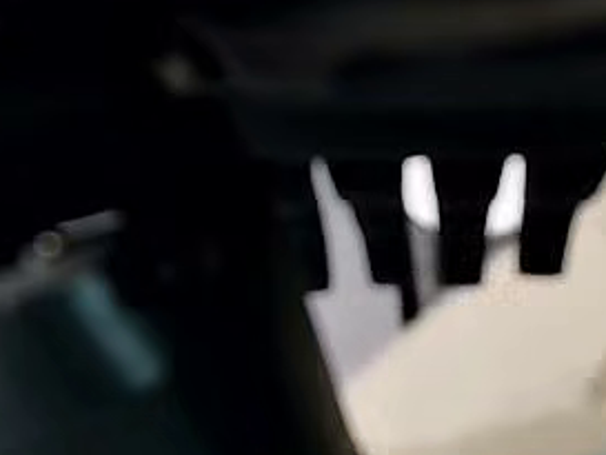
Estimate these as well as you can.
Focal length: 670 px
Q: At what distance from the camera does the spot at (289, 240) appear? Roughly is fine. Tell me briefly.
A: Depth: 8 centimetres.
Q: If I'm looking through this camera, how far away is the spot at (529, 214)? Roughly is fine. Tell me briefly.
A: About 12 centimetres.
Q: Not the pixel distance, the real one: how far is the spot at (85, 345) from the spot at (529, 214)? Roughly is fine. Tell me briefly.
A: Straight line: 8 centimetres.
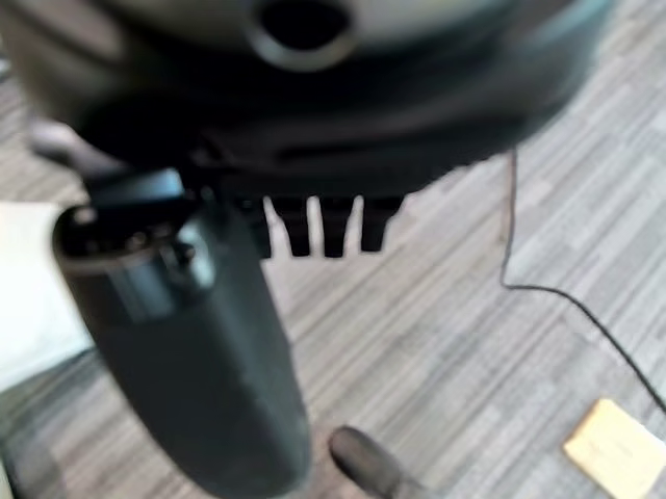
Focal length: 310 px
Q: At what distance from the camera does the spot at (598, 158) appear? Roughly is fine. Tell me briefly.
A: Depth: 71 centimetres.
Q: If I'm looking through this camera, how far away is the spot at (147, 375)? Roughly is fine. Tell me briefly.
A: About 7 centimetres.
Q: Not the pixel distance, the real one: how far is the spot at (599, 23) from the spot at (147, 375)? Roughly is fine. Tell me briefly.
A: Straight line: 11 centimetres.
